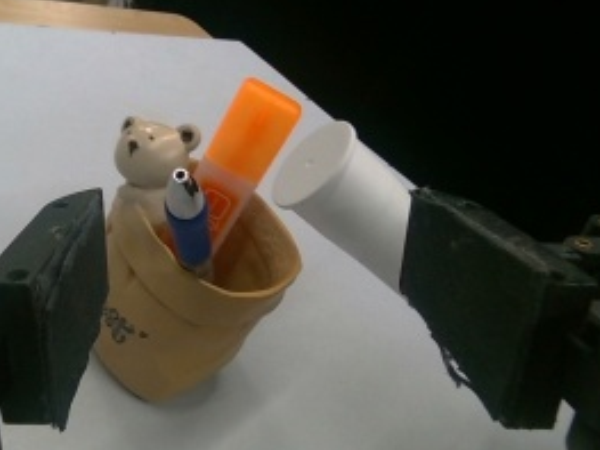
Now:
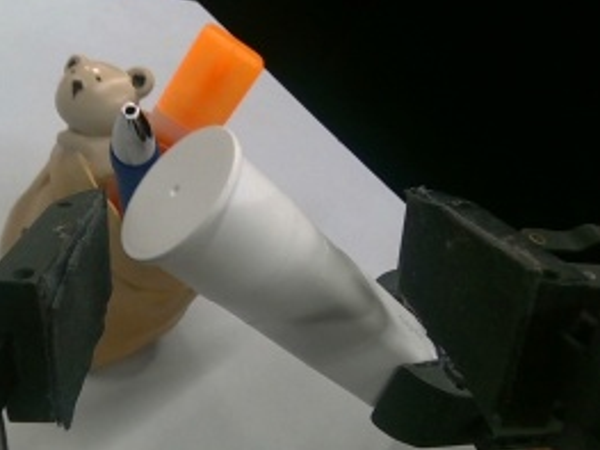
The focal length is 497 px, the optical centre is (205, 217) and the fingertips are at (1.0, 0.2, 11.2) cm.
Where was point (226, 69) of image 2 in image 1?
[267, 118]
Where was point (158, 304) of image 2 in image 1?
[215, 339]
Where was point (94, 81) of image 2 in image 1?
[148, 140]
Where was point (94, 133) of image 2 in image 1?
[150, 186]
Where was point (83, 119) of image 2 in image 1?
[139, 174]
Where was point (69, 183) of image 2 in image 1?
[129, 231]
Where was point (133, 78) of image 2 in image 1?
[182, 134]
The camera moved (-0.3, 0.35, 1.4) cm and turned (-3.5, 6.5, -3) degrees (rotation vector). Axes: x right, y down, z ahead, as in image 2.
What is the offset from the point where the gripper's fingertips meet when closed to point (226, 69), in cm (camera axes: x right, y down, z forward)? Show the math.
In image 1: (267, 118)
Lens distortion: small
Without the rotation = (267, 118) rotated by (3.5, -6.5, 3) degrees = (217, 89)
Shift in y = 89 - 69 = 20 px
Pixels from centre = 89 - 217 = -128 px
Depth = (focal length · move down - pixels from centre · move ahead) / shift = (497 · 0.35 - (-128) · 1.4) / 20 = (173.95 - (-179.2)) / 20 = 353.15 / 20 = 17.7 cm
Right of the camera = (x - centre x) · depth / focal length = (226 - 205) · 17.7 / 497 = 0.7 cm
Down from the camera = (y - centre y) · depth / focal length = (69 - 217) · 17.7 / 497 = -5.3 cm
From the fingertips = (right, down, depth) - fingertips = (0.7, -5.3, 17.7) - (1.0, 0.2, 11.2) = (-0.3, -5.5, 6.5) cm
Is that point where the fingertips would close? no
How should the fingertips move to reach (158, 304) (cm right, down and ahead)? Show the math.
In image 1: (215, 339)
Lens distortion: small
Without the rotation = (215, 339) rotated by (3.5, -6.5, 3) degrees = (153, 307)
Shift in x = 153 - 158 = -5 px, too small to triangulate
Estimated depth ≈ 17.7 cm
Right of the camera = (x - centre x) · depth / focal length = (158 - 205) · 17.7 / 497 = -1.7 cm
Down from the camera = (y - centre y) · depth / focal length = (304 - 217) · 17.7 / 497 = 3.1 cm
From the fingertips = (right, down, depth) - fingertips = (-1.7, 3.1, 17.7) - (1.0, 0.2, 11.2) = (-2.7, 2.9, 6.5) cm
Is that point where the fingertips would close? no
